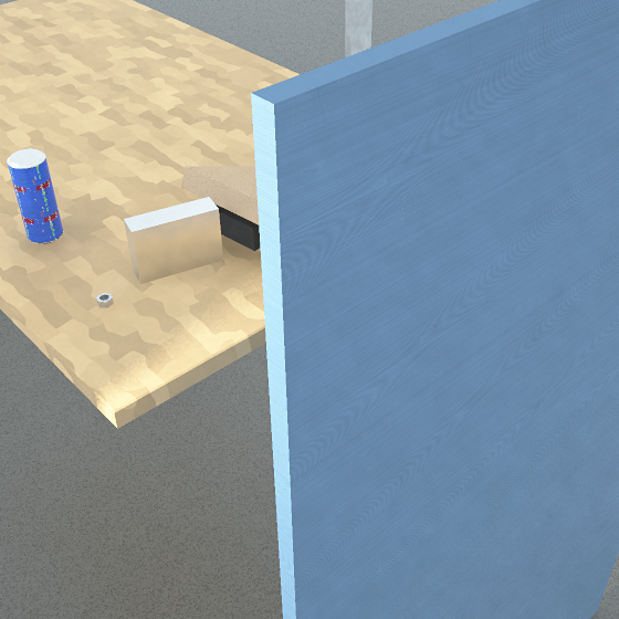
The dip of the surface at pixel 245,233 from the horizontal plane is 90 degrees.
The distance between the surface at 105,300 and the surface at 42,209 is 0.185 m.
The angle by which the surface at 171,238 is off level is 90 degrees.
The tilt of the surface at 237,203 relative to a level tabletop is 67 degrees.
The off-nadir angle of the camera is 51 degrees.
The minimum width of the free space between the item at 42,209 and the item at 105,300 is 0.169 m.
